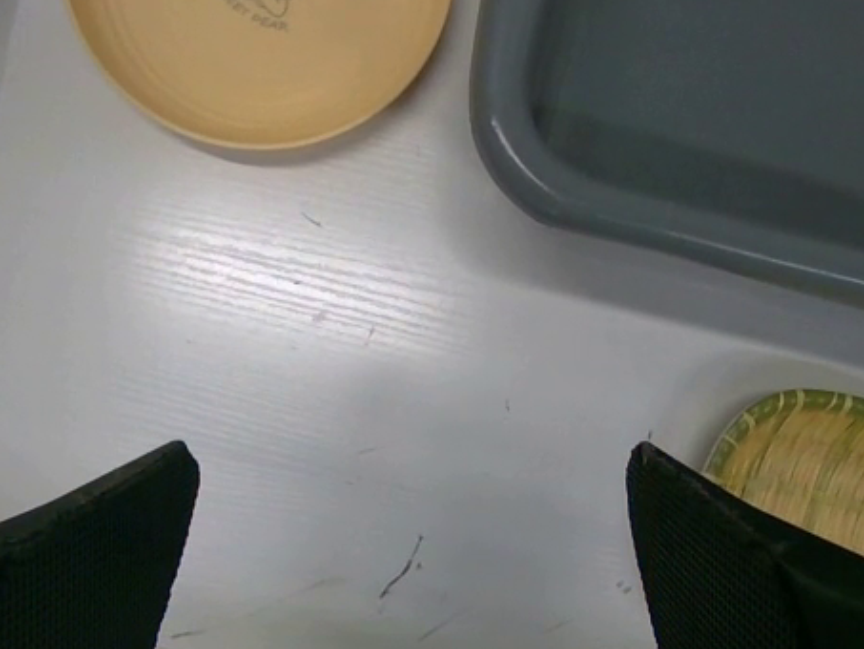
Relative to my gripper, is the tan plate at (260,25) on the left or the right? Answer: left
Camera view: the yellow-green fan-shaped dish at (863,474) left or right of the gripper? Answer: right
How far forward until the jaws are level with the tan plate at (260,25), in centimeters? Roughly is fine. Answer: 31 cm
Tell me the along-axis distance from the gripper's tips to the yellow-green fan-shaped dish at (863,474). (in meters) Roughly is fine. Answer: 0.14 m
